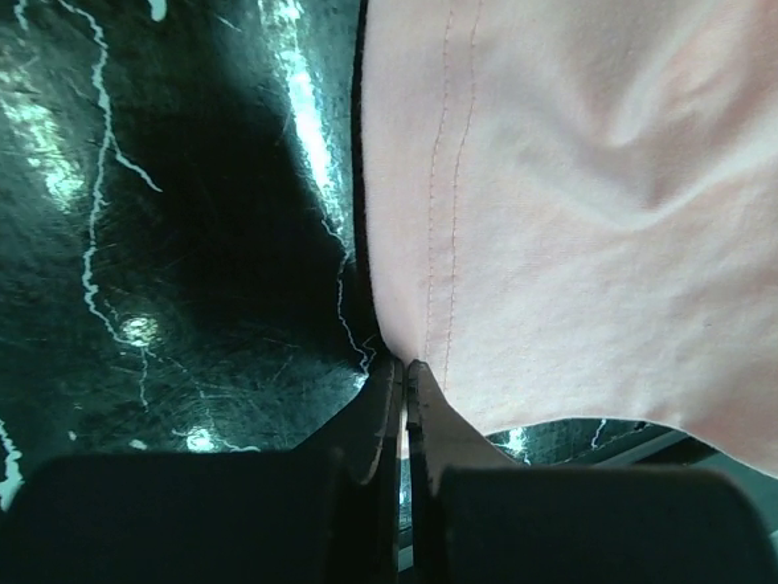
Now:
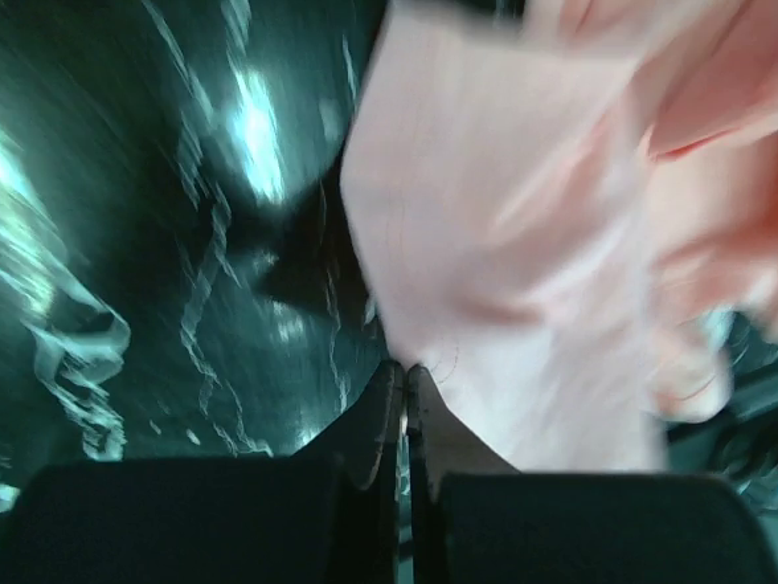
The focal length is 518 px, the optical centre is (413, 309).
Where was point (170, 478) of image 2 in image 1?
on the gripper
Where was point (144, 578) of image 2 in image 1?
on the gripper
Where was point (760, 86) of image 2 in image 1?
out of view
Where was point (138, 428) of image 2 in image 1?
[36, 435]
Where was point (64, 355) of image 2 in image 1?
out of view
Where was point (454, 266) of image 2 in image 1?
[542, 138]
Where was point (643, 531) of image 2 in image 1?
on the gripper
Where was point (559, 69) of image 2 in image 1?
out of view
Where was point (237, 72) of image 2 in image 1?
out of view
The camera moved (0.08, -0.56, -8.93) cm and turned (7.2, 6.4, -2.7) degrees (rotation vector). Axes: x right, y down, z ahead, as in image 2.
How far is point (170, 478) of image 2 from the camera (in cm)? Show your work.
Same point in image 1: it moves with the camera, so can't triangulate
Depth by eye ≈ 3.3 cm
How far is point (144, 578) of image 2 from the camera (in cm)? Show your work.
Same point in image 1: it moves with the camera, so can't triangulate
Depth by eye ≈ 3.0 cm
